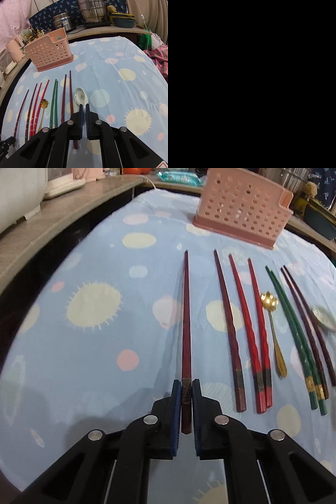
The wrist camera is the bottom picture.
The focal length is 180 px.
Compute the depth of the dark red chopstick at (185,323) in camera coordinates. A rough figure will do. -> Maybe 0.18 meters.
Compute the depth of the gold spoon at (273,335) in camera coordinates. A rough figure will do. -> Maybe 0.19 meters.
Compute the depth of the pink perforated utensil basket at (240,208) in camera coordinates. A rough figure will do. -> Maybe 0.26 meters.
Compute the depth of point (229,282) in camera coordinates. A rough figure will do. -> Maybe 0.23 meters.
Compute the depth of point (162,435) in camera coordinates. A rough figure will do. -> Maybe 0.07 meters.
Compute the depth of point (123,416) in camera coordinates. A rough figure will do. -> Maybe 0.13 meters.
